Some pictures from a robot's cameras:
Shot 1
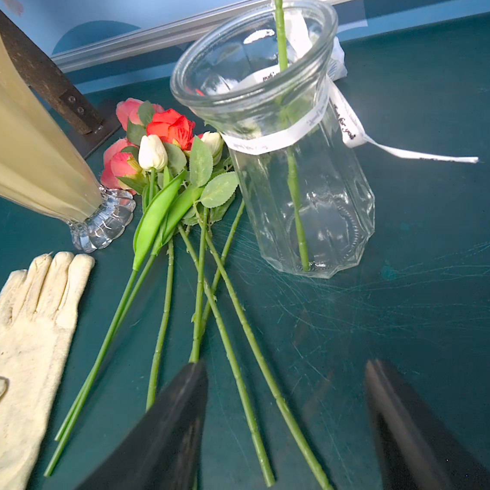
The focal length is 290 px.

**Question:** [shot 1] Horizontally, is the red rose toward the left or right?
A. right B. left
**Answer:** B

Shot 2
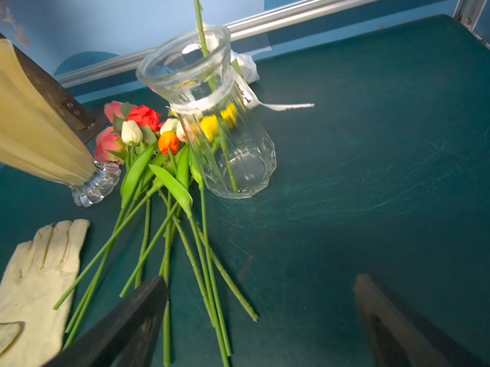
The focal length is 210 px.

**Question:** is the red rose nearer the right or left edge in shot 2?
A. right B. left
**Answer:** B

